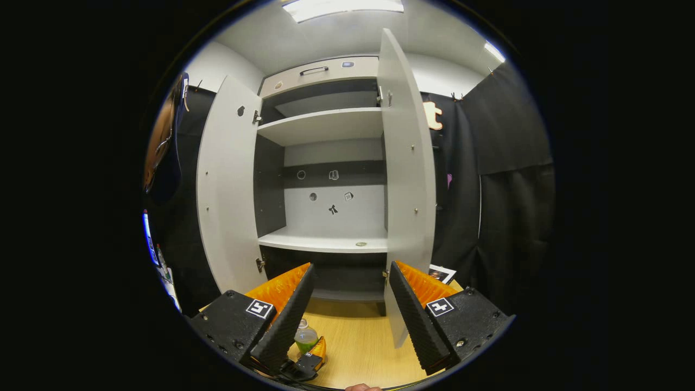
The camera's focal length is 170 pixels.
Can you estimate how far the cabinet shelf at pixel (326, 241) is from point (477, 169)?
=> 1.114 meters
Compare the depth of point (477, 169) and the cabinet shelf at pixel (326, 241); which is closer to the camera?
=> the cabinet shelf at pixel (326, 241)
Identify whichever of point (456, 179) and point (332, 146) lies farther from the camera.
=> point (456, 179)
